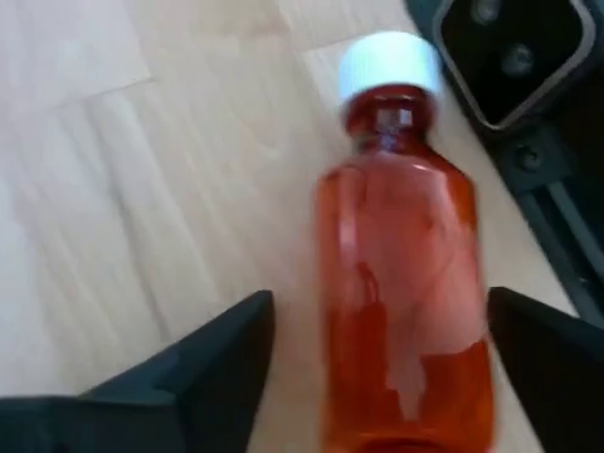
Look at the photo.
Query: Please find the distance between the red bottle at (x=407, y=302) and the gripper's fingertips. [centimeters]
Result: approx. 2.1 centimeters
